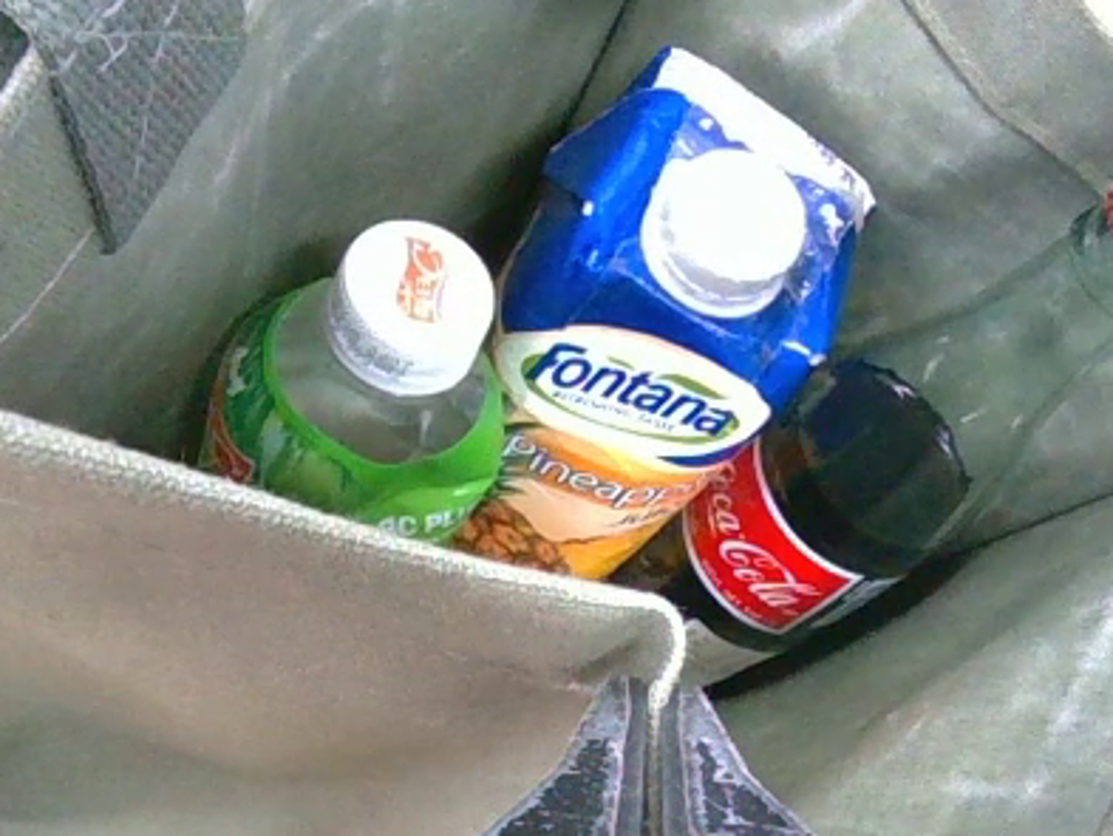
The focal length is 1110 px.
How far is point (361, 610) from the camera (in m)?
0.140
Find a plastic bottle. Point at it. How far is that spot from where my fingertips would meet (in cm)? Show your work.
Where the fingertips would meet: pixel (677, 709), depth: about 14.9 cm
Plastic bottle: pixel (361, 392), depth: about 21.8 cm
Forward = object depth - fingertip depth = 21.8 - 14.9 = 6.9 cm
Right of the fingertips: about -6.2 cm
Down from the fingertips: about -5.3 cm
Distance = sqrt(forward^2 + right^2 + down^2) = sqrt(6.9^2 + (-6.2)^2 + (-5.3)^2) = 10.7 cm
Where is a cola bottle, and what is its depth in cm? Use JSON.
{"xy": [856, 491], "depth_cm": 28.3}
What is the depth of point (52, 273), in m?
0.159
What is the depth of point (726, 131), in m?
0.238
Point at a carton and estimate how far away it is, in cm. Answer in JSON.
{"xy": [672, 307], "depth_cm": 23.4}
